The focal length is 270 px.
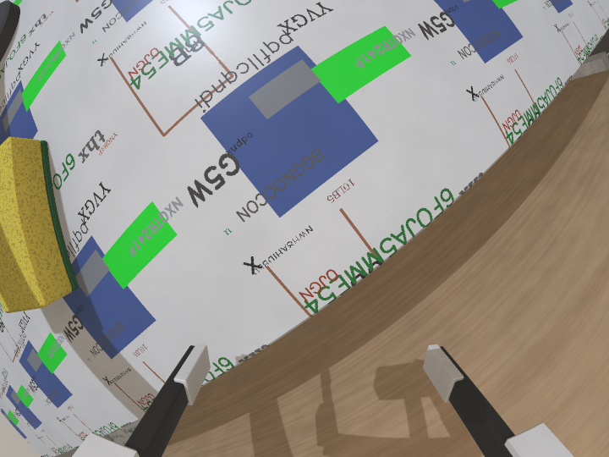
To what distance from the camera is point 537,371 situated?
0.425 feet

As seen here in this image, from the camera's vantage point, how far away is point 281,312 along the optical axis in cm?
14.3

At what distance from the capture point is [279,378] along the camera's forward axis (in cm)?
37.4

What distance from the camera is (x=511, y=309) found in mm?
198

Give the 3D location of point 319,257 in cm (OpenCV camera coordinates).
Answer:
(0.8, 1.5, 13.9)

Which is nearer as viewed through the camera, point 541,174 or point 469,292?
point 469,292

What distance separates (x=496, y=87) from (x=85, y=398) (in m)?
0.406

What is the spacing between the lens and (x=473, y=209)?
397 millimetres

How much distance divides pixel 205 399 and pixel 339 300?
0.344m

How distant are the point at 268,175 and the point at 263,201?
0.013m

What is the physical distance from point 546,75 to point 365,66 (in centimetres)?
16.0

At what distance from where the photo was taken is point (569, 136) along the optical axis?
0.974ft

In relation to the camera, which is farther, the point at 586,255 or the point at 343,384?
the point at 343,384

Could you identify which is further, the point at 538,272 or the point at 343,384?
the point at 343,384

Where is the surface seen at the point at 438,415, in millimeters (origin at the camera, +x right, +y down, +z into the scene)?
(111, 154, 166)

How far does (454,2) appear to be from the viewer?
0.116 m

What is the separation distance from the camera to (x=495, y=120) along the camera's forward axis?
0.427 ft
